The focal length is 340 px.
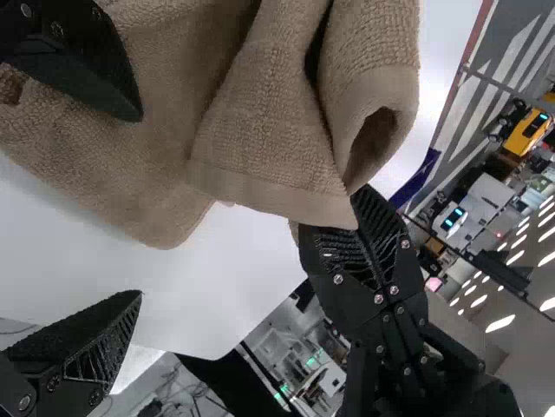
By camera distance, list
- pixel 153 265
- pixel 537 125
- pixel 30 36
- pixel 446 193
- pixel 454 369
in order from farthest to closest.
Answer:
pixel 446 193
pixel 537 125
pixel 153 265
pixel 454 369
pixel 30 36

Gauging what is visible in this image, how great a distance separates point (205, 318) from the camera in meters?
0.474

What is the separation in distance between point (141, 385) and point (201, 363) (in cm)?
154.5

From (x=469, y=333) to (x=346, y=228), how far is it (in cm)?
711.0

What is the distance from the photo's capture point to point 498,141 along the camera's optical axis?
6.259m

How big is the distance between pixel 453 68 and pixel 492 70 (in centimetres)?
408.4

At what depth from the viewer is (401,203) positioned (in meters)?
2.243

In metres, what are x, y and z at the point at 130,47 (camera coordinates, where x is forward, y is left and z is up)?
(0.168, 0.073, 0.078)

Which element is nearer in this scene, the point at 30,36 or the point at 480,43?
the point at 30,36

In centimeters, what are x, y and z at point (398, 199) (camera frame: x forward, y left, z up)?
(222.3, -79.4, 3.8)

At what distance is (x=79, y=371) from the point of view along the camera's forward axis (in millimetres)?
125

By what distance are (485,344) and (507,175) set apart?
4.007 m

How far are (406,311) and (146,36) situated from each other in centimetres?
19.1

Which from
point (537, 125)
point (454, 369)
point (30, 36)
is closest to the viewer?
point (30, 36)

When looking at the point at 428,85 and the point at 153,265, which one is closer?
the point at 153,265

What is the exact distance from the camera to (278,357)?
12.886ft

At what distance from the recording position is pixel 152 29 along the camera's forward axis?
168 millimetres

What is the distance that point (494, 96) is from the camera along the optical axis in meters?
4.656

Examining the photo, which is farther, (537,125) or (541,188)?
(541,188)

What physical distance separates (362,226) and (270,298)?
48.0 centimetres

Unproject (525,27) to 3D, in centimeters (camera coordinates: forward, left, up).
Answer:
(354.7, -261.8, 187.0)

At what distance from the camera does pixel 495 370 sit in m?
5.424

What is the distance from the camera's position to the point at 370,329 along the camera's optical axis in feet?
0.560
